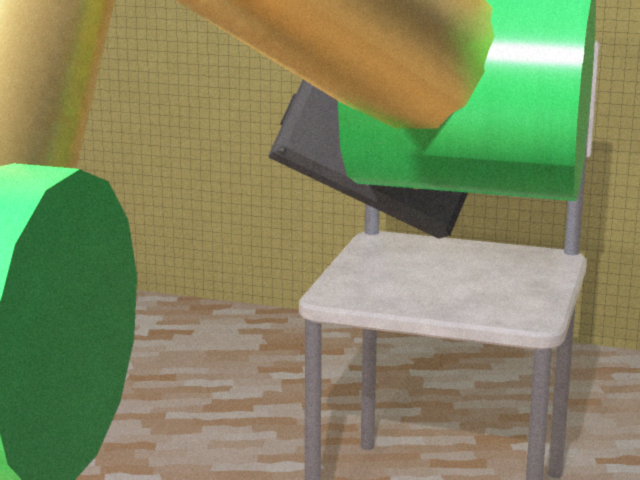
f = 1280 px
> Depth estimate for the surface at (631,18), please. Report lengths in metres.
That's 2.84 m.
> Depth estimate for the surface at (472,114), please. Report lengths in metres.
That's 0.48 m.
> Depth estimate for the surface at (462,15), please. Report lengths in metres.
That's 0.46 m.
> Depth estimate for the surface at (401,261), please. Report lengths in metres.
That's 2.31 m.
